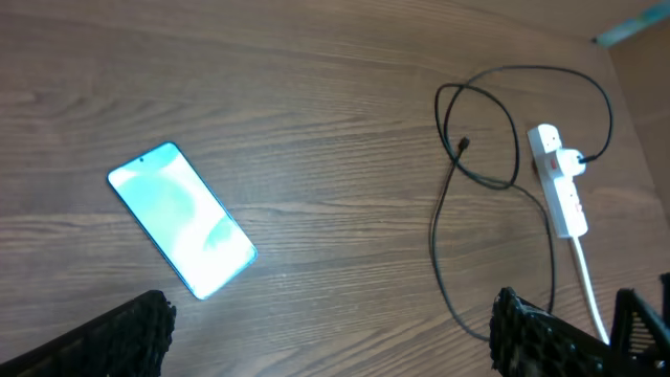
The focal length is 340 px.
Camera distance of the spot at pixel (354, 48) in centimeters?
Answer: 51.7
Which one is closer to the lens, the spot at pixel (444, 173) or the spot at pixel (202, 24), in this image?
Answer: spot at pixel (202, 24)
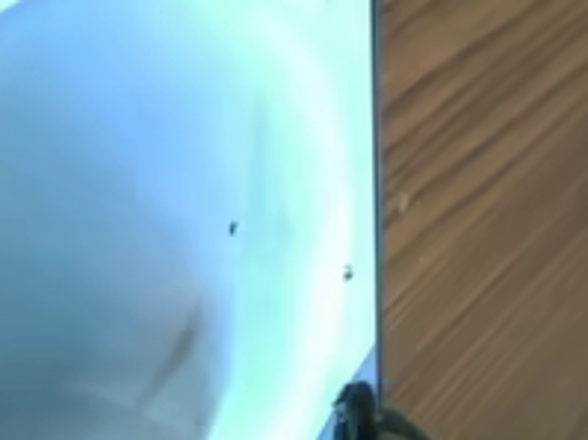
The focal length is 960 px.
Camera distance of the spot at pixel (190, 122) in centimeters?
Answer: 9.1
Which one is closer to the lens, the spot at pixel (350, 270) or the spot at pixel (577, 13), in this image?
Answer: spot at pixel (350, 270)
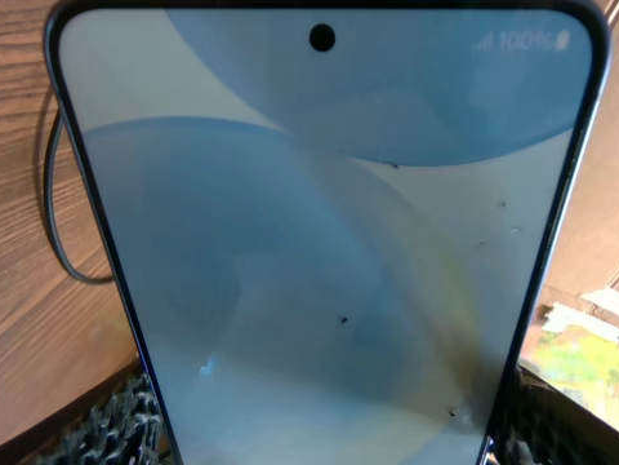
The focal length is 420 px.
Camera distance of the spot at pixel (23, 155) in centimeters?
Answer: 24.1
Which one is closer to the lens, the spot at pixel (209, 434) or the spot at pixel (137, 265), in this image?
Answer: spot at pixel (137, 265)
